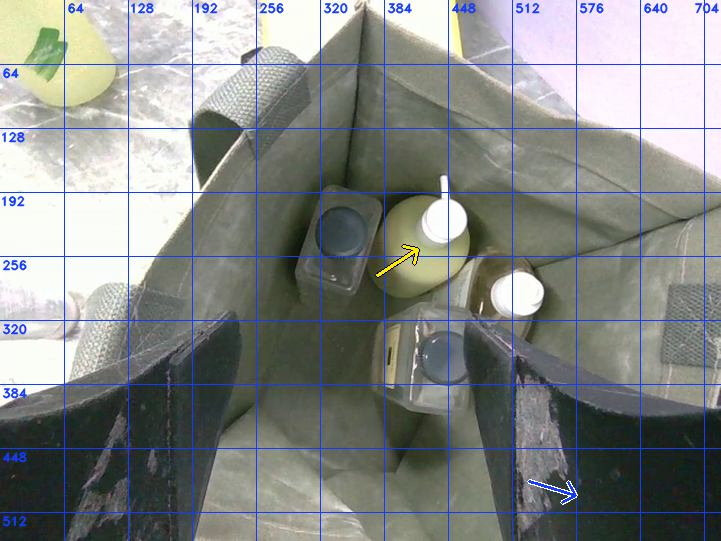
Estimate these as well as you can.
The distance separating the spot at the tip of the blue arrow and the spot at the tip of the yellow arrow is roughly 289 mm.
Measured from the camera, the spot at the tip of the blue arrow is 69 mm away.
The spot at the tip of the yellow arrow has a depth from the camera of 353 mm.
